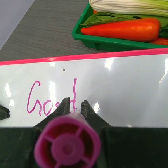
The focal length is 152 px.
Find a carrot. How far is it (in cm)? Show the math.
Location: (122, 28)
Endpoints: (80, 30), (159, 30)
Apparent size = 159 - 80 = 79 px
Actual size ~ 17.3 cm
Distance from the camera = focal length * actual size / apparent size = 152 * 17.3 / 79 = 33.3 cm
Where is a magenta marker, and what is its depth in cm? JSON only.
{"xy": [67, 147], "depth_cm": 4.7}
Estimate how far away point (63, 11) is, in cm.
53.3
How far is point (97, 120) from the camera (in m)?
0.09
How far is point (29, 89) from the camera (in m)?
0.22
